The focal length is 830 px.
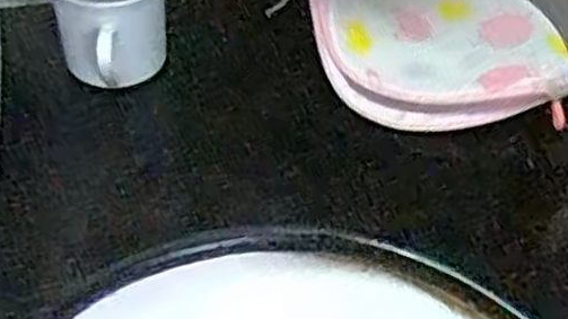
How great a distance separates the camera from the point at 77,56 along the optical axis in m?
0.580

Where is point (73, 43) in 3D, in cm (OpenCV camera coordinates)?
(-14.5, -8.0, 57.3)

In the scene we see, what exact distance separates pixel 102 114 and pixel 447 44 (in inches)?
10.02

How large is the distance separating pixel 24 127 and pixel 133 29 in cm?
10.0

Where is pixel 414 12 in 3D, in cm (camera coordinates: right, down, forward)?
(9.7, -10.9, 62.6)

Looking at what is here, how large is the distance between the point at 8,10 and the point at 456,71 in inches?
13.39

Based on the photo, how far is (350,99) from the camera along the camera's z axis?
56.2cm

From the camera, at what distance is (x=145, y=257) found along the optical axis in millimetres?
493

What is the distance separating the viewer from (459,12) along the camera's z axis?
0.636 meters

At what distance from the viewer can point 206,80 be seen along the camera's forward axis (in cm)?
61.3

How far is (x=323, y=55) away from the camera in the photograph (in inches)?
22.49

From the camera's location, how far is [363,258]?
505mm

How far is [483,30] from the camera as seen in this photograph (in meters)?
0.620

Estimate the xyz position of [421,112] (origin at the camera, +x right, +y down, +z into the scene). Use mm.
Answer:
(92, -32, 563)

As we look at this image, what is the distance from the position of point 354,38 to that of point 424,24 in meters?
0.067

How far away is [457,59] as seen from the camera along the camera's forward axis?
59.8 centimetres
